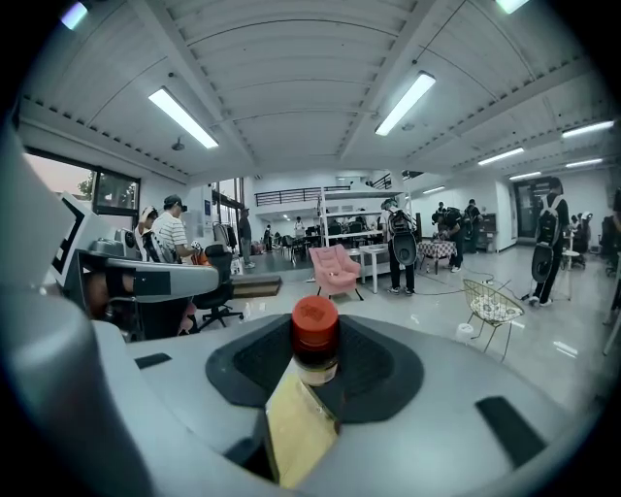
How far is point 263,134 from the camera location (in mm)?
2125

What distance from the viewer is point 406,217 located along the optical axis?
196.3 cm

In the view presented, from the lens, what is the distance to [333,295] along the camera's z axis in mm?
2423

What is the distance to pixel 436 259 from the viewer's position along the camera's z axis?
2.49 m

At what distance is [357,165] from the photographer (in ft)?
10.74

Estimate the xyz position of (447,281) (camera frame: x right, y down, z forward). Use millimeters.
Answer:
(2477, 678, 2121)

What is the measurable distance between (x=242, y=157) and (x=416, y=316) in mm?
4230

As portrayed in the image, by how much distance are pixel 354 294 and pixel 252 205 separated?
533.6cm

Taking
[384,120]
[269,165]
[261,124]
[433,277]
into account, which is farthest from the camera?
[269,165]

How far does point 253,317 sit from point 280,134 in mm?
3049

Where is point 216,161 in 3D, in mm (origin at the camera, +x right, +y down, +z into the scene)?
(-2207, -1880, 2697)

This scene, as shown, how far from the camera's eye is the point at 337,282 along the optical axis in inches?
79.27

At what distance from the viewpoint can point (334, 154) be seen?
312.3 cm

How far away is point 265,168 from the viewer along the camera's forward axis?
10.361 ft

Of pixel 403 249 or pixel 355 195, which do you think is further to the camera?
pixel 355 195

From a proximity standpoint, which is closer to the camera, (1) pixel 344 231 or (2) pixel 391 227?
(2) pixel 391 227

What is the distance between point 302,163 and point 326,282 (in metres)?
2.75

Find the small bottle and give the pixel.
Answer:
(315, 339)
